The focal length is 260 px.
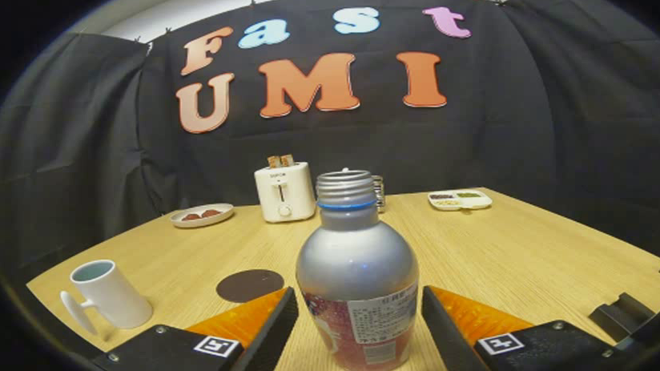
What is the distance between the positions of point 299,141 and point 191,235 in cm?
51.9

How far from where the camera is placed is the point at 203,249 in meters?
0.520

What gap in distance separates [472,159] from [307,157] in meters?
0.604

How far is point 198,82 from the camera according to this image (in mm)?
954

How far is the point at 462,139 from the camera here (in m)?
0.819

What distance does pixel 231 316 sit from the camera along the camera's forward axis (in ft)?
0.345

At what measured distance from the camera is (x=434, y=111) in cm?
82.5

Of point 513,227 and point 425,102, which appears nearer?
point 513,227

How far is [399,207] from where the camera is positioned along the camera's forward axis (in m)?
0.700

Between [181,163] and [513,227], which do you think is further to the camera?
[181,163]

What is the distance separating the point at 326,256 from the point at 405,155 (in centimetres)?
80.1

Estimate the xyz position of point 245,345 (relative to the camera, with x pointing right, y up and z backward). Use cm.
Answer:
(-3.5, -7.2, -7.9)

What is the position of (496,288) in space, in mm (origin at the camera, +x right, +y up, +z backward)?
(203, -145, -245)

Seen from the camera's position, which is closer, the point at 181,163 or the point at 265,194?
the point at 265,194

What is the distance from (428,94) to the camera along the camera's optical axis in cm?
81.9

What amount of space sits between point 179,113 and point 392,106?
35.98 inches

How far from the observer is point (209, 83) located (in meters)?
0.942
